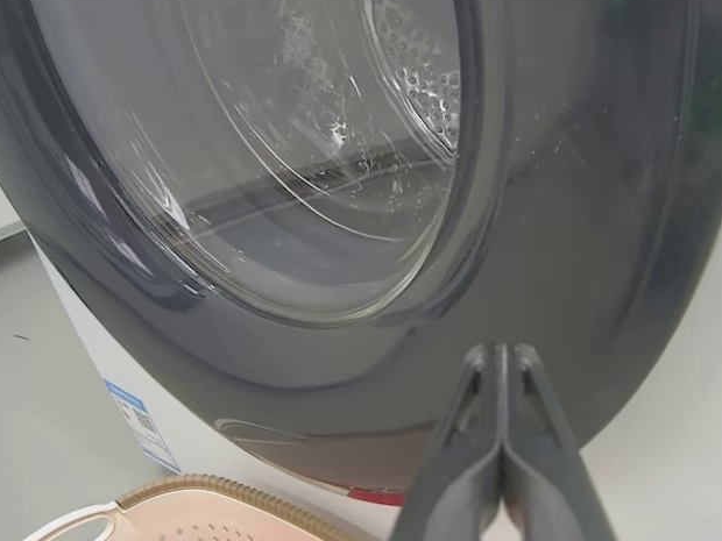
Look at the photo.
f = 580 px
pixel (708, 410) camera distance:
17.0 cm.
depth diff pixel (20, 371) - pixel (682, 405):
65.9 cm.
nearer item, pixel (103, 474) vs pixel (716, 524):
Pixel (716, 524).
